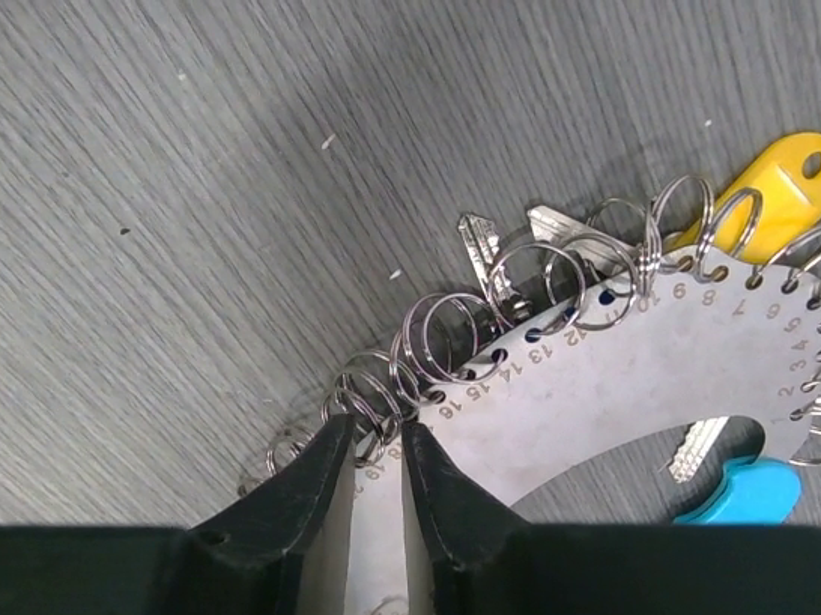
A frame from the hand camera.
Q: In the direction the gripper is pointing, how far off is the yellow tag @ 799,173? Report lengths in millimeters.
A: Looks like 37 millimeters.
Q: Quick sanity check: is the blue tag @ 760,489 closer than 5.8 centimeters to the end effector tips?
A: No.
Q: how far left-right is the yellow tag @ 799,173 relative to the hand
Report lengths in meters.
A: 0.098 meters right or so.
